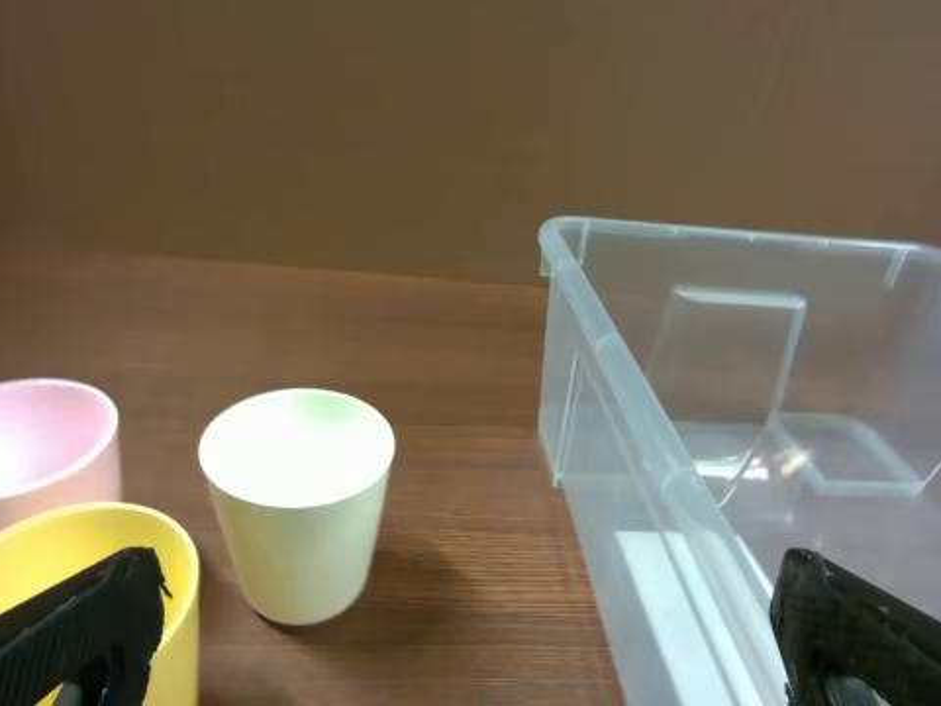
- If the photo were mistakenly rotated 180 degrees and then flipped top-to-bottom, which side of centre would the yellow cup located at (36, 552) be on, right or left?
Options: left | right
- right
- Should the camera swing left or right to bring the yellow cup located at (36, 552) toward the centre of the view?
Options: left | right
- left
